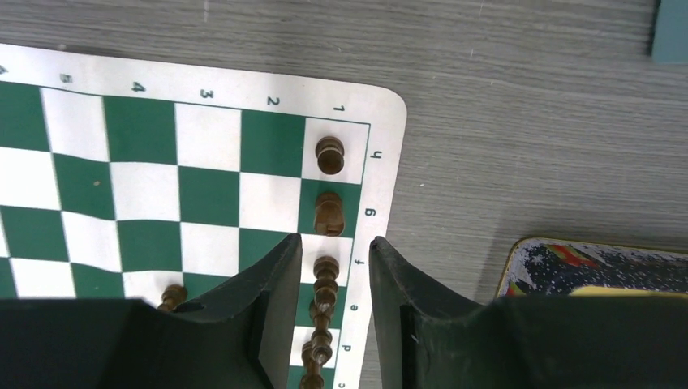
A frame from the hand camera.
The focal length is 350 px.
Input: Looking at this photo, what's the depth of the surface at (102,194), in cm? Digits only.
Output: 21.2
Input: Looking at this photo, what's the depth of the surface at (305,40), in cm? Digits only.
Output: 18.9
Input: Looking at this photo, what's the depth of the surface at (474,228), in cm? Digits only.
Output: 23.2
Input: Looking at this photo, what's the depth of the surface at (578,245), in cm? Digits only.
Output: 23.0
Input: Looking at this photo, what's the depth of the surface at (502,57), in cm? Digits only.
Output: 19.6
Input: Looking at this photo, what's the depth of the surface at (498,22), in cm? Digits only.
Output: 18.9
